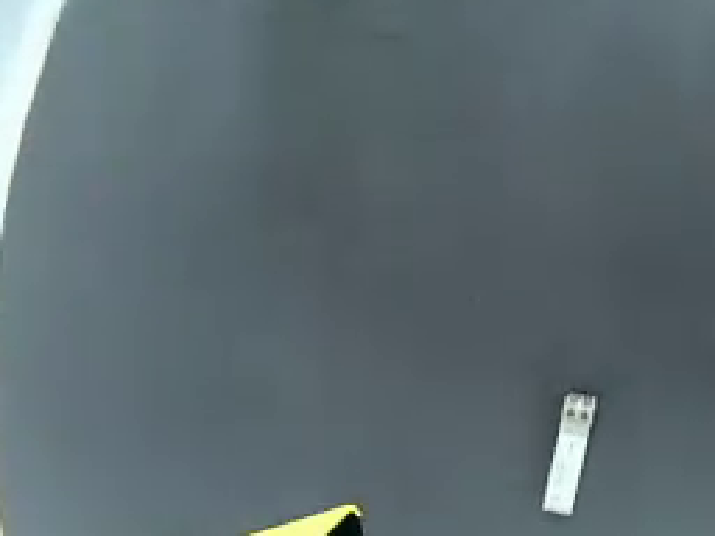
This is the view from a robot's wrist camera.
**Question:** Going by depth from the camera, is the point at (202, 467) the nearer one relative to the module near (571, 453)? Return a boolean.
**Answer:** false

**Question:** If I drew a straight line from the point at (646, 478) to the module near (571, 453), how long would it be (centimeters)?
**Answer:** My estimate is 3.9 centimeters.

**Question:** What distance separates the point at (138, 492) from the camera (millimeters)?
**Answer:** Close to 361 millimeters.

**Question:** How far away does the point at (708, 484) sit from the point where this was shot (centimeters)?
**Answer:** The camera is 22.3 centimeters from the point at (708, 484).

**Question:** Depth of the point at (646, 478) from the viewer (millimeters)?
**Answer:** Close to 236 millimeters.

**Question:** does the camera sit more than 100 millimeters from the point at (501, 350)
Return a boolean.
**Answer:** true

